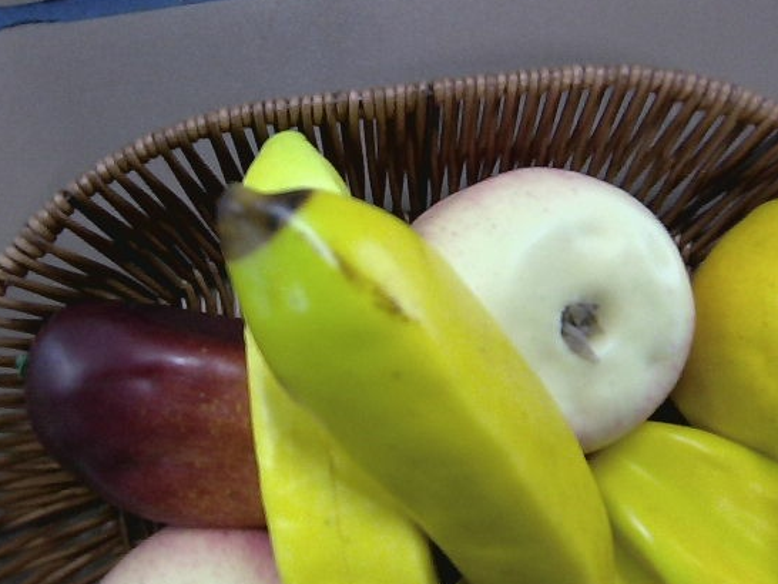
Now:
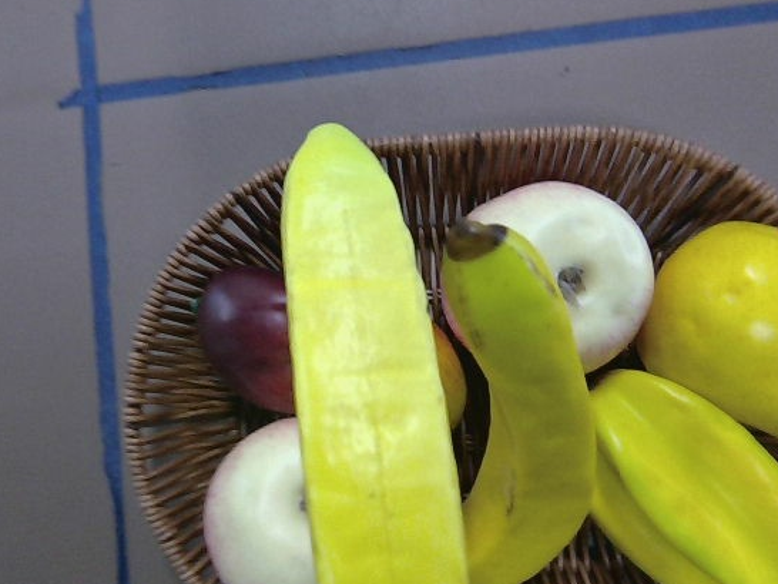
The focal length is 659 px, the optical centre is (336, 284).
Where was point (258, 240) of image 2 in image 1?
[119, 257]
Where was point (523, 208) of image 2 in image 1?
[509, 199]
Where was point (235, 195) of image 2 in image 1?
[70, 197]
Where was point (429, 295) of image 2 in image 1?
hidden
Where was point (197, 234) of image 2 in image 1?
[14, 260]
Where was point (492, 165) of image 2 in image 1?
[451, 130]
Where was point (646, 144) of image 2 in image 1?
[671, 89]
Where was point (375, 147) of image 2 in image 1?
[279, 113]
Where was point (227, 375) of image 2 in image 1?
[75, 472]
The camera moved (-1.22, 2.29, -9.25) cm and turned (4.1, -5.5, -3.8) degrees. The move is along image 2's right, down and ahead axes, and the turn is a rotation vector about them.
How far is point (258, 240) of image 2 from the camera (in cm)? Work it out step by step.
Match in image 1: (119, 257)
Lens distortion: small
Without the rotation = (119, 257) rotated by (-4.1, 5.5, 3.8) degrees = (188, 292)
Shift in x = 188 − 258 = -70 px
Pixels from centre = 188 − 336 = -148 px
Depth = (focal length × move right − pixels from centre × move ahead) ÷ shift = (659 × (-1.22) − (-148) × (-9.25)) ÷ (-70) = (-803.98 − 1369) ÷ (-70) = -2172.98 ÷ (-70) = 31.0 cm
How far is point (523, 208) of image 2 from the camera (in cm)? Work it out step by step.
Match in image 1: (509, 199)
Lens distortion: small
Without the rotation = (509, 199) rotated by (-4.1, 5.5, 3.8) degrees = (581, 259)
Shift in x = 581 − 523 = 58 px
Pixels from centre = 581 − 336 = 245 px
Depth = (focal length × move right − pixels from centre × move ahead) ÷ shift = (659 × (-1.22) − 245 × (-9.25)) ÷ 58 = (-803.98 − (-2266.25)) ÷ 58 = 1462.27 ÷ 58 = 25.2 cm
